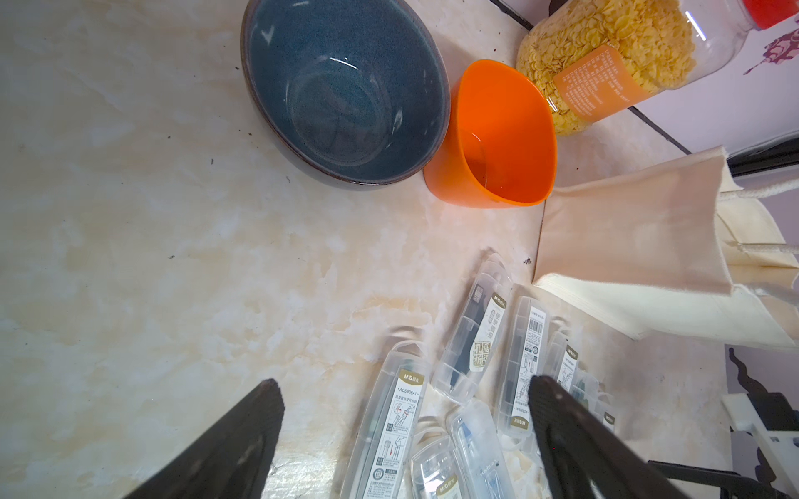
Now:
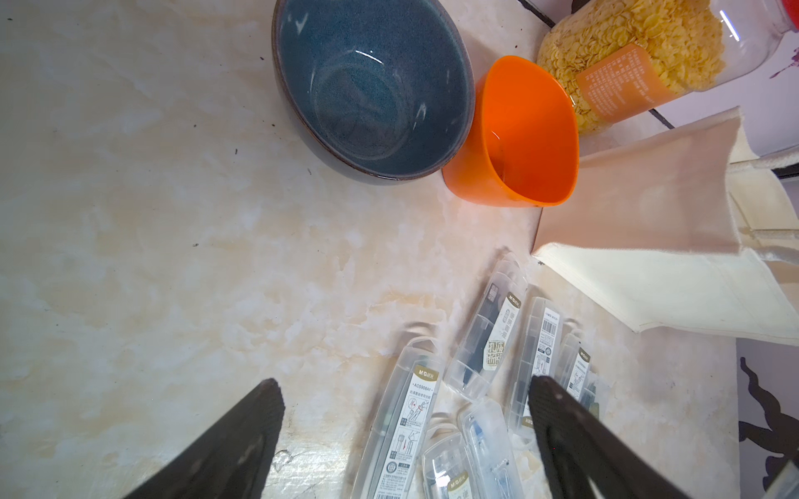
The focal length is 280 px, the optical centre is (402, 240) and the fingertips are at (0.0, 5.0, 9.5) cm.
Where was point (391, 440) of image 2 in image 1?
[377, 447]
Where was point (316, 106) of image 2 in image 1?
[292, 114]
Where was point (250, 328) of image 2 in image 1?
[230, 339]
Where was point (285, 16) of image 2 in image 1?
[253, 26]
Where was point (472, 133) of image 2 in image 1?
[448, 136]
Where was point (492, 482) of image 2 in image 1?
[482, 485]
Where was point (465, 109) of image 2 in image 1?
[440, 114]
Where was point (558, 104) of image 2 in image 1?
[535, 106]
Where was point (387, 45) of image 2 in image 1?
[363, 52]
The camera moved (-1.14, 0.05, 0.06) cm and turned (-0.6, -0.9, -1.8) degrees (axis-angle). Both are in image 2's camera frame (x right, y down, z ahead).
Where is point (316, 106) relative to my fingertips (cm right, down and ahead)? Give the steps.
Match in image 1: (292, 114)
Lens distortion: small
With the camera's turn undone = (292, 114) rotated by (0.6, 0.9, 1.8) degrees = (301, 108)
Disparity in x = 301 − 316 = -15 px
Pixels from centre = 301 − 402 = -101 px
Depth = (focal length × move right − pixels from centre × move ahead) ÷ disparity = (280 × (-1.14) − (-101) × 0.06) ÷ (-15) = (-319.2 − (-6.06)) ÷ (-15) = -313.14 ÷ (-15) = 20.9 cm
Right of the camera ≈ -6.5 cm
Down from the camera ≈ -9.4 cm
Offset = (right, down, depth) − fingertips = (-6.5, -9.4, 20.9) − (0.0, 5.0, 9.5) = (-6.5, -14.4, 11.4) cm
Is that point where the fingertips would close? no
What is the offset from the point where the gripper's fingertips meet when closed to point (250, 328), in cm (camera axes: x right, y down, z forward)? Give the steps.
Match in image 1: (230, 339)
Lens distortion: small
With the camera's turn undone = (230, 339) rotated by (0.6, 0.9, 1.8) degrees = (234, 329)
Disparity in x = 234 − 250 = -16 px
Pixels from centre = 234 − 402 = -168 px
Depth = (focal length × move right − pixels from centre × move ahead) ÷ disparity = (280 × (-1.14) − (-168) × 0.06) ÷ (-16) = (-319.2 − (-10.08)) ÷ (-16) = -309.12 ÷ (-16) = 19.3 cm
Right of the camera ≈ -10.5 cm
Down from the camera ≈ 5.7 cm
Offset = (right, down, depth) − fingertips = (-10.5, 5.7, 19.3) − (0.0, 5.0, 9.5) = (-10.5, 0.7, 9.8) cm
Is that point where the fingertips would close? no
